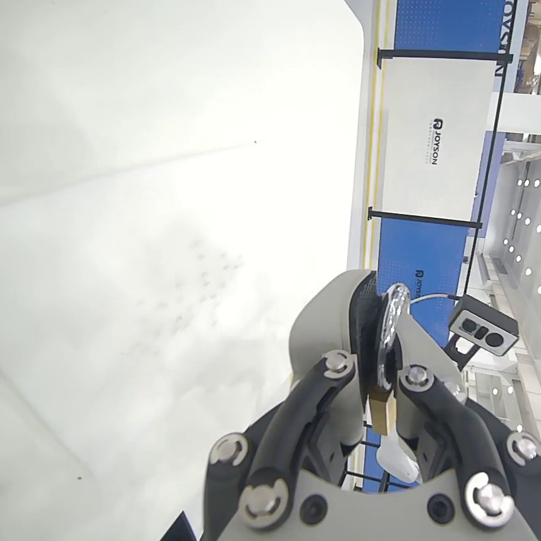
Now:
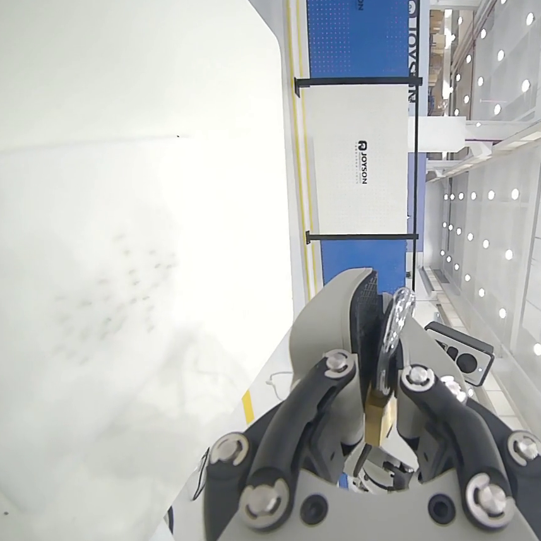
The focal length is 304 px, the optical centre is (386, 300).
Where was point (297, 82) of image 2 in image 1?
[380, 53]
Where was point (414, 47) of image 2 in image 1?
[509, 16]
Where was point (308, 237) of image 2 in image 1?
[370, 213]
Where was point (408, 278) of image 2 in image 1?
[464, 263]
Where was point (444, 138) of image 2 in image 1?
[528, 119]
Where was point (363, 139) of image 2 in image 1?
[439, 117]
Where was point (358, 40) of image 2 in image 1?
[448, 10]
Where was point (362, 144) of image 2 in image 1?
[438, 122]
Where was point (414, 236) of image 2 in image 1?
[476, 225]
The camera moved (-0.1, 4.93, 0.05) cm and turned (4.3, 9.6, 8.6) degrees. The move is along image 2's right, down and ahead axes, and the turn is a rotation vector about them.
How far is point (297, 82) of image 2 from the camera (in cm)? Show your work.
Same point in image 1: (380, 53)
Lens distortion: too large to triangulate
Depth ~ 259.7 cm
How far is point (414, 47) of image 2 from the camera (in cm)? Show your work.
Same point in image 1: (509, 16)
Lens distortion: too large to triangulate
Depth ~ 256.8 cm
